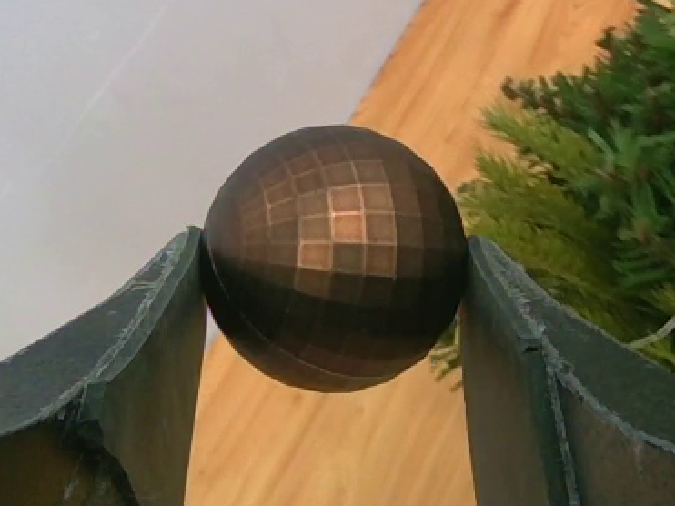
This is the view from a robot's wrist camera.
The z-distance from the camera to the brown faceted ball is 4.9 inches.
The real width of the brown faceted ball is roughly 1.7 inches.
